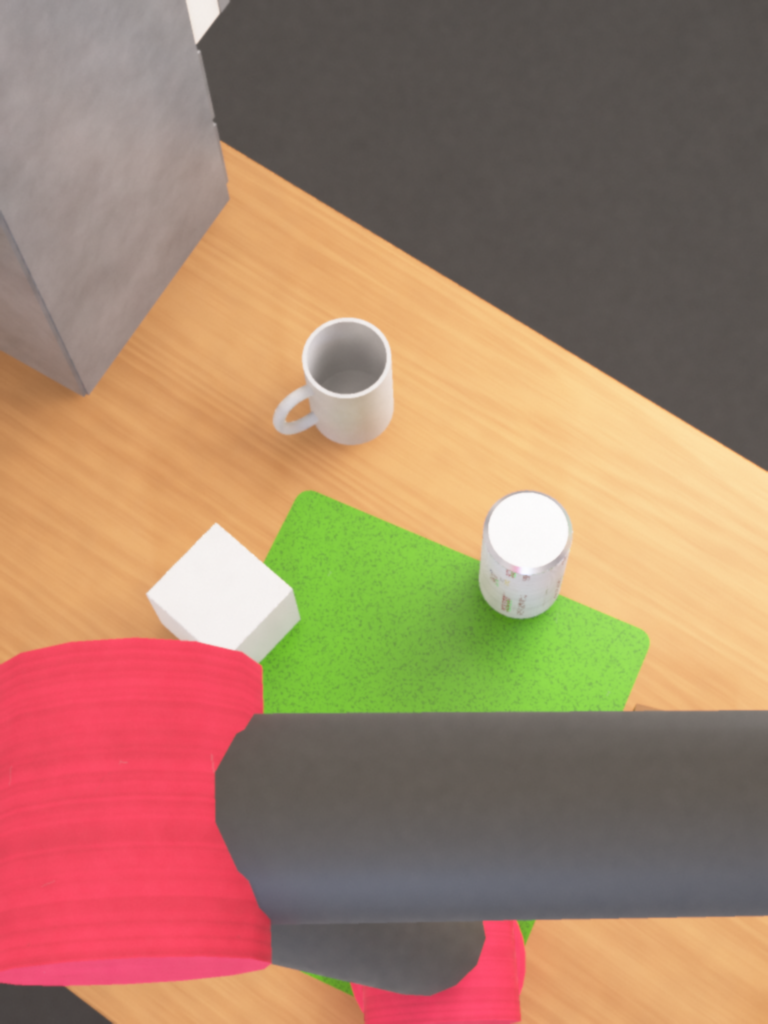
(1) Between the can @ <524, 553> and the mug @ <345, 371>, how much farther out is the latter? Report lengths in meters. Digits only.
Solution: 0.2
(2) distance from camera to the box @ <225, 598>? Report lengths in meters. Digits only.
Solution: 1.2
(3) Depth to the point at <213, 641>, please. Report lengths in meters. Digits only.
Solution: 1.2
(4) Can you measure the box @ <225, 598> to the can @ <524, 553>? Report lengths in meters. Digits only.
Solution: 0.2
(5) Tell me if the point at <692, 838> is nearer to the camera than 0.2 meters. Yes or no?
Solution: No
(6) Does the point at <404, 730> lie farther from the camera than the point at <416, 682>? Yes or no?
Solution: No
(7) Need to know the nearer one: the point at <236, 569> or the point at <159, 679>.
Solution: point at <159, 679>
(8) Measure how far the point at <213, 641> and the mug @ <345, 371> are from each other. Report lengths in meters. Digits only.
Solution: 0.3
